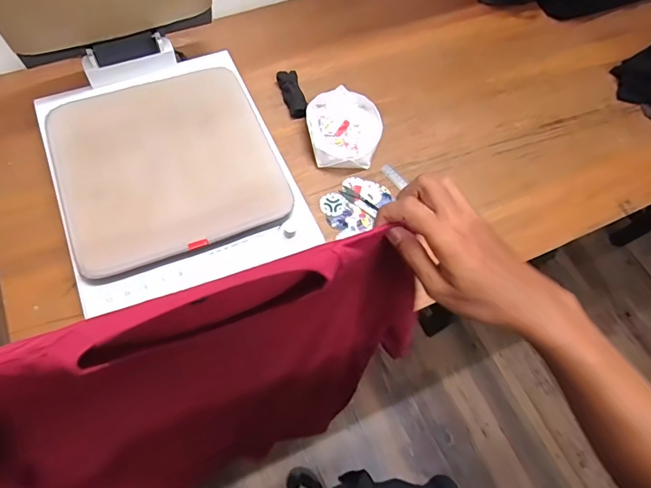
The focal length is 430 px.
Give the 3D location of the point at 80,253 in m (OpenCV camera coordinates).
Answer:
(-0.410, 0.016, 0.683)

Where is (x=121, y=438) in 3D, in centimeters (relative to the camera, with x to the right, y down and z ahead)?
(-30.1, 28.6, 60.7)

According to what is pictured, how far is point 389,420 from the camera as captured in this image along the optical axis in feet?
4.884

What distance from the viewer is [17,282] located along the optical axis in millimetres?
731

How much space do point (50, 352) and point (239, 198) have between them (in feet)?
1.840

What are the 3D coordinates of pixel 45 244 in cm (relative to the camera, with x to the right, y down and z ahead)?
(-53.2, 0.2, 77.2)

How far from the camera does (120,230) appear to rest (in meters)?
0.716

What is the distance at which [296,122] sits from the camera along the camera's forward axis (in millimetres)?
980

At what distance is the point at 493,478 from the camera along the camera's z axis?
1480 millimetres

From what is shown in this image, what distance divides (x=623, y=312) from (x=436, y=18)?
1354 millimetres

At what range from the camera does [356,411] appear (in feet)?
4.884

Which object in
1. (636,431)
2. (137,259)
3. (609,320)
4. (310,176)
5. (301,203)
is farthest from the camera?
(609,320)

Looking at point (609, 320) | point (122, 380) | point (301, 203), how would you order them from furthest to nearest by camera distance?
1. point (609, 320)
2. point (301, 203)
3. point (122, 380)

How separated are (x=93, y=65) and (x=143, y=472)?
774 mm

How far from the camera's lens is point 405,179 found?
0.947 meters

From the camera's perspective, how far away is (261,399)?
71.3 cm

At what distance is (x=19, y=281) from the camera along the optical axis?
734 millimetres

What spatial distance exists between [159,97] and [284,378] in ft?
1.794

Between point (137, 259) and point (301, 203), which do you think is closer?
point (137, 259)

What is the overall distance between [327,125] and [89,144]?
498mm

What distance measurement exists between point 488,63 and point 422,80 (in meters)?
0.181

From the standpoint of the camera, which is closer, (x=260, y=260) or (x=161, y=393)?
(x=161, y=393)

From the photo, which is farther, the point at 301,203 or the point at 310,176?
the point at 310,176
